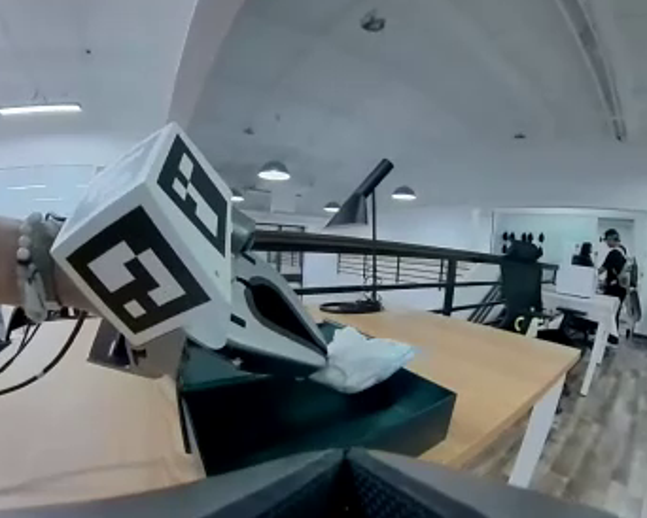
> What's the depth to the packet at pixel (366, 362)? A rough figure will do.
23cm.
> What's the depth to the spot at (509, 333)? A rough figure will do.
73cm.
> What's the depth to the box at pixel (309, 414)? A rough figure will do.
30cm.
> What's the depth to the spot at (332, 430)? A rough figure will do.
29cm.
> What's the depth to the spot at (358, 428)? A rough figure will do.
29cm.
